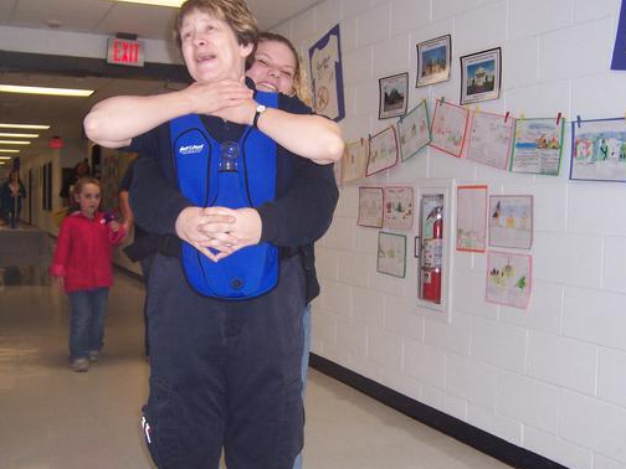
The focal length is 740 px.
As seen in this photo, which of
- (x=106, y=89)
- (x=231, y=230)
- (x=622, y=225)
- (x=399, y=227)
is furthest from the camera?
(x=106, y=89)

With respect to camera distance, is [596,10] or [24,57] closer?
[596,10]

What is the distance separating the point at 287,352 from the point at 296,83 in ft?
2.79

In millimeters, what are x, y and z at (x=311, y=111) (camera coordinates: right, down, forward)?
(-3, -231, 1397)

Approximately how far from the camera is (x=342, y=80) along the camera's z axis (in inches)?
184

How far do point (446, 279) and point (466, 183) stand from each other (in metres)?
0.48

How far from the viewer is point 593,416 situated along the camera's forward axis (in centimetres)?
276

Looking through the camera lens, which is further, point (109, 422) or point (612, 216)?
point (109, 422)

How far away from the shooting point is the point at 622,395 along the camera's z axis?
8.65 feet

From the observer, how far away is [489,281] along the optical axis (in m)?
3.30

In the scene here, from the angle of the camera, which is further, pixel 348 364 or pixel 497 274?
pixel 348 364

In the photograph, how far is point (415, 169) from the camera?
3.87 m

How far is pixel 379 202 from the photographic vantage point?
13.8 ft

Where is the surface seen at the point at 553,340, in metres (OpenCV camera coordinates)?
(0.95, 0.42, 2.94)

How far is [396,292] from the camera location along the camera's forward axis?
158 inches

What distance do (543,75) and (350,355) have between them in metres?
2.16

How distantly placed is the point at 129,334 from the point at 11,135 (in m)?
11.5

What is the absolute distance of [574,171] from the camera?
111 inches

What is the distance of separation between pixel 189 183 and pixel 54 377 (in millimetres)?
3740

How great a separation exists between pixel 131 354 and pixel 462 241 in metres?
2.89

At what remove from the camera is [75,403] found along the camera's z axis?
4042 millimetres

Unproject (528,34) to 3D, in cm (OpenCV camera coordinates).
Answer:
(89, -83, 307)

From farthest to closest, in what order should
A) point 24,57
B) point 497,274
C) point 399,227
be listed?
point 24,57
point 399,227
point 497,274
